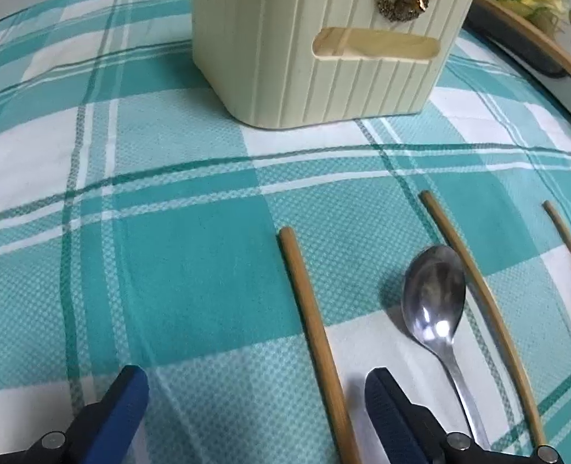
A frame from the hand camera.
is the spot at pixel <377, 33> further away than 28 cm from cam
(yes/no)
no
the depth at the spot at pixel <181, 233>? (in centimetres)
14.2 cm
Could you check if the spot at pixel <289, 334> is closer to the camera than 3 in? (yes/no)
no
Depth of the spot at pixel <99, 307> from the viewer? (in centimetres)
11.7 cm
